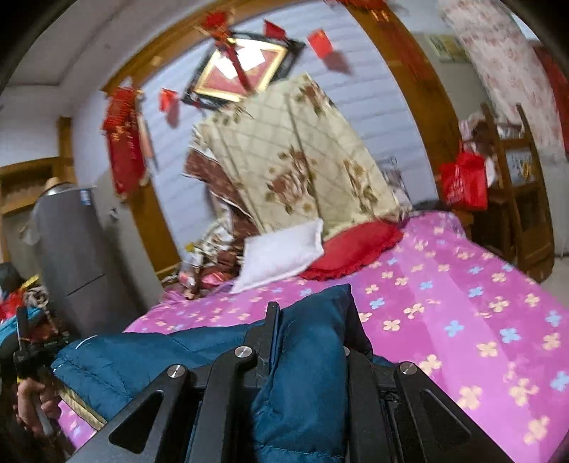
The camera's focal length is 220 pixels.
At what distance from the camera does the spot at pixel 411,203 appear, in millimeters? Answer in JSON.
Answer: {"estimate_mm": 1107}
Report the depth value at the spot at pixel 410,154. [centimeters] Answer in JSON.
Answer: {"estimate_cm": 101.9}
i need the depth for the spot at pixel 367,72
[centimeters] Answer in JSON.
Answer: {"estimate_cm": 90.5}
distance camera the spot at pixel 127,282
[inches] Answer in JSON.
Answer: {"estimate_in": 62.2}
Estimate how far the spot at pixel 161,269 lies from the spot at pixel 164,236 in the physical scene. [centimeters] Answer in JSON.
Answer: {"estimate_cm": 26.5}
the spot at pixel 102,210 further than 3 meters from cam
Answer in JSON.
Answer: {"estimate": false}
